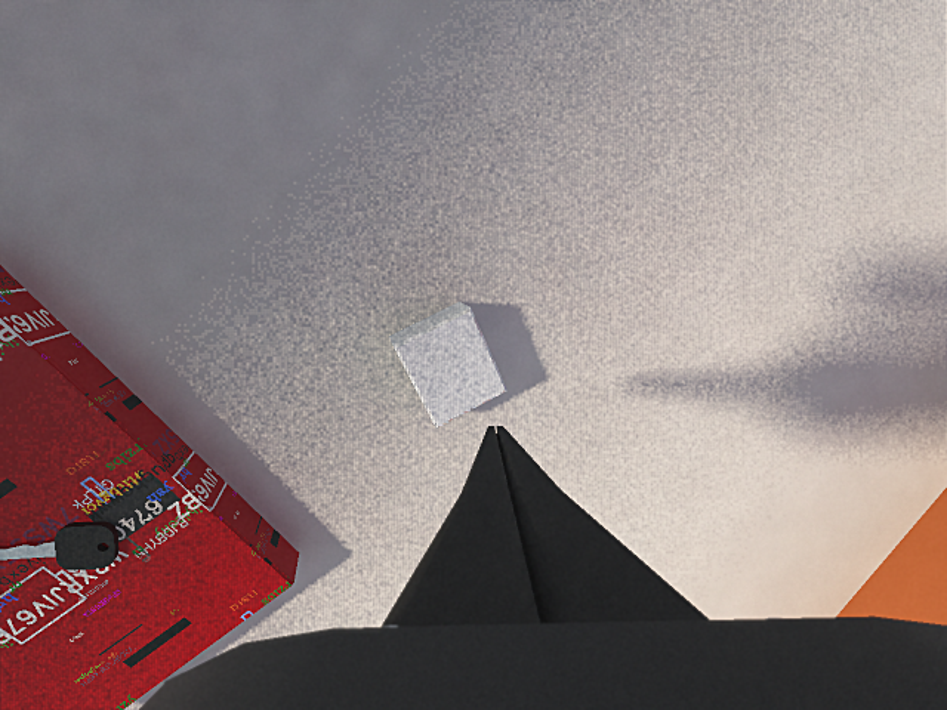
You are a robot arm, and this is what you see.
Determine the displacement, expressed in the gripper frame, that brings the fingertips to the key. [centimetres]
left: 17.2 cm, down: 5.3 cm and forward: 1.3 cm
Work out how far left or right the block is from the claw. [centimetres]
left: 1.9 cm
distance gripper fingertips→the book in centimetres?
15.5 cm
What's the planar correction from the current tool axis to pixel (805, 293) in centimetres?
right: 20.9 cm and up: 4.8 cm
